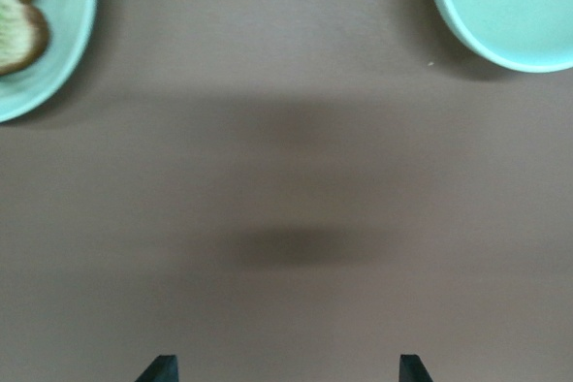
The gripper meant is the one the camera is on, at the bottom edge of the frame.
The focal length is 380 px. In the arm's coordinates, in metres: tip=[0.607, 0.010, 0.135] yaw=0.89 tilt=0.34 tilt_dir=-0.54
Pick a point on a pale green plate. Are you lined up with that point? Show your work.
Pale green plate: at (68, 6)
Spot straight below the gripper: (290, 228)
Gap right in the picture: about -0.124 m
Gap up in the picture: about 0.153 m
Picture right, in the arm's axes = (cos(yaw), sin(yaw)) = (cos(0.89), sin(0.89)) = (0.629, 0.777)
Picture up, in the arm's axes = (-sin(yaw), cos(yaw)) = (-0.777, 0.629)
Move = gap right * picture right + gap up * picture up = -0.124 * (0.629, 0.777) + 0.153 * (-0.777, 0.629) = (-0.197, 0.000) m
New position = tip + move = (0.607, 0.010) + (-0.197, 0.000) = (0.410, 0.010) m
Length of the move = sqrt((-0.197)^2 + 0.000^2) = 0.197 m
Lined up (within 0.02 m)? 0.197 >= 0.02, so no
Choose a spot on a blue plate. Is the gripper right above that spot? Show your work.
Blue plate: at (526, 27)
Spot straight below the gripper: (290, 228)
Gap right in the picture: about 0.152 m
Gap up in the picture: about 0.136 m
Picture right, in the arm's axes = (cos(yaw), sin(yaw)) = (cos(0.89), sin(0.89)) = (0.629, 0.777)
Picture up, in the arm's axes = (-sin(yaw), cos(yaw)) = (-0.777, 0.629)
Move = gap right * picture right + gap up * picture up = 0.152 * (0.629, 0.777) + 0.136 * (-0.777, 0.629) = (-0.010, 0.204) m
New position = tip + move = (0.607, 0.010) + (-0.010, 0.204) = (0.597, 0.214) m
Length of the move = sqrt((-0.010)^2 + 0.204^2) = 0.204 m
Lined up (within 0.02 m)? 0.204 >= 0.02, so no
